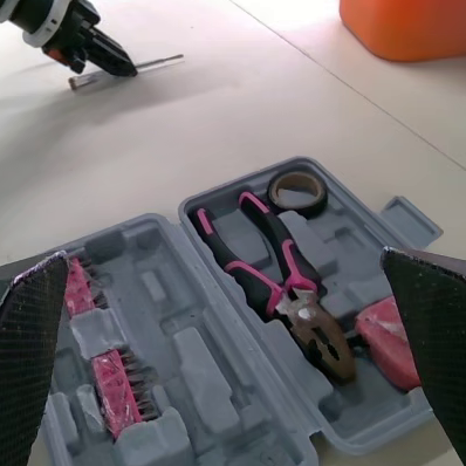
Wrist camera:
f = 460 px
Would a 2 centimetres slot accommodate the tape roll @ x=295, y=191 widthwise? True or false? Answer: False.
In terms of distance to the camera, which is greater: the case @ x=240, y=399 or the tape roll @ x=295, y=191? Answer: The tape roll.
